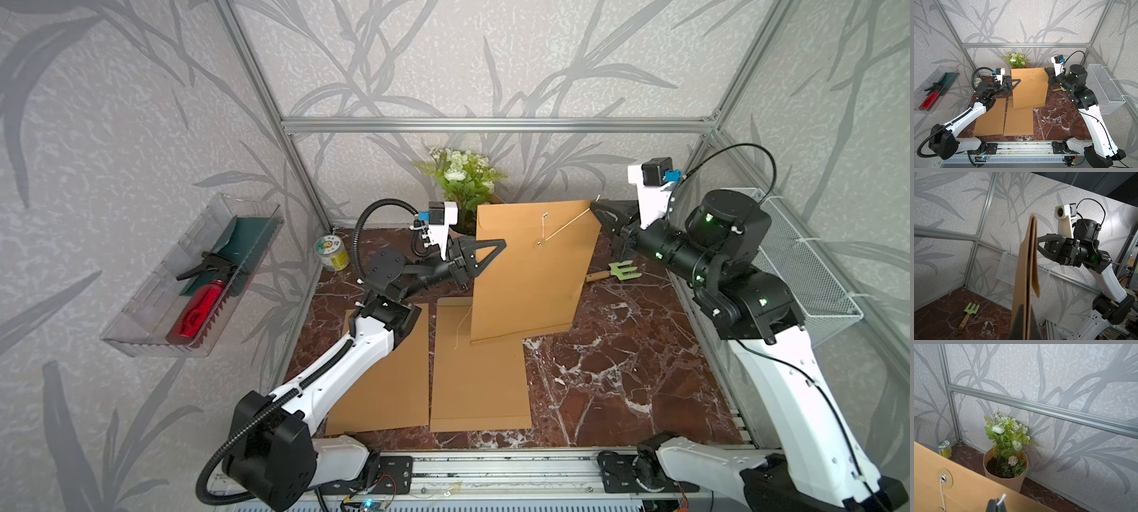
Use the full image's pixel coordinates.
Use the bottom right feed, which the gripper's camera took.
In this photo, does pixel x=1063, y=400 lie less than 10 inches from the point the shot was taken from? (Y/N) N.
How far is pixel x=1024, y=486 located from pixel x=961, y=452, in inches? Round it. 19 inches.
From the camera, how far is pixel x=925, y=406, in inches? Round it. 26 inches.
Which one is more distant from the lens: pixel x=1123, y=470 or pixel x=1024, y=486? Pixel x=1024, y=486.
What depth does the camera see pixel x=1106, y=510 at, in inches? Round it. 26 inches.
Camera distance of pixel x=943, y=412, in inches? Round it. 31 inches.
